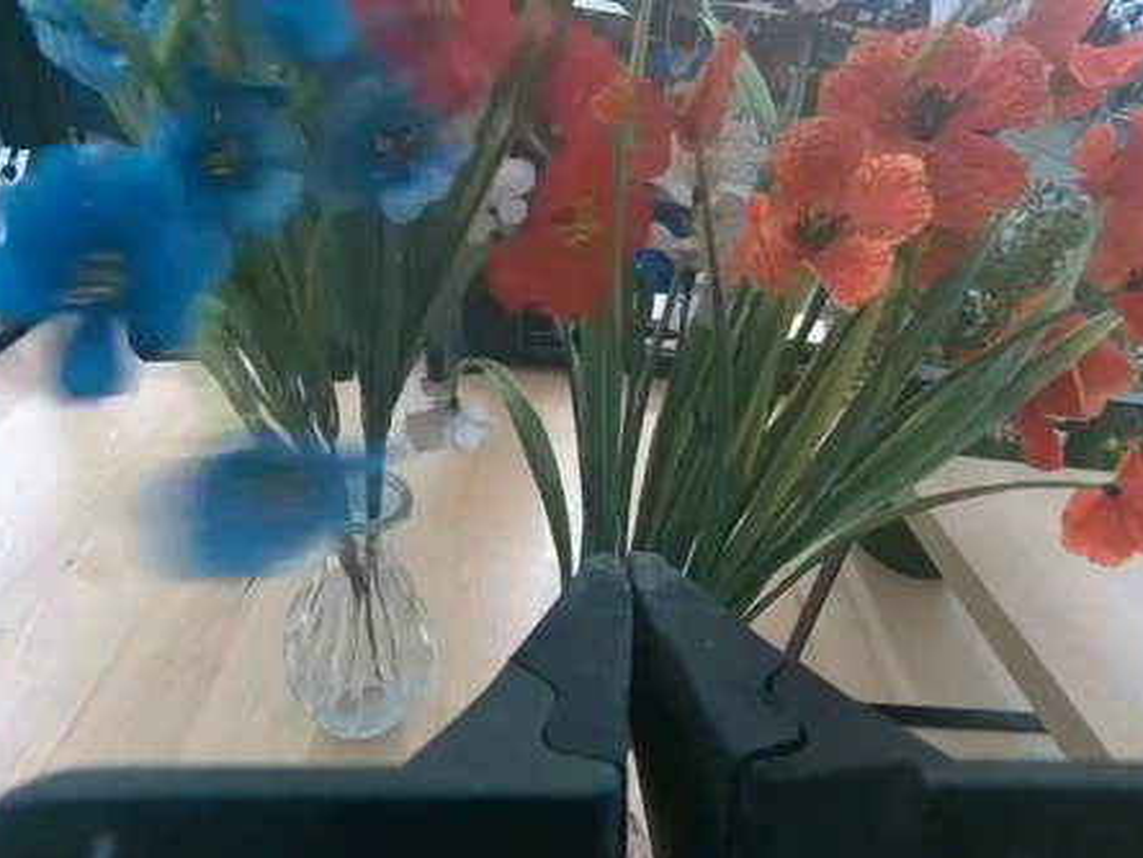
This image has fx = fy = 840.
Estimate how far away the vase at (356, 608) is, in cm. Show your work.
Physical span ≈ 5.3 cm
Opposite edges: (288, 618), (421, 599)
Apparent span = √((421 − 288)² + (618 − 599)²) = 134 px
Depth = focal length × physical span / apparent span = 840 × 5.3 / 134 = 33.2 cm
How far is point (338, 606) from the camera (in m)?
0.321
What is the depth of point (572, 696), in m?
0.068
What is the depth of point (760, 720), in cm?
6.5
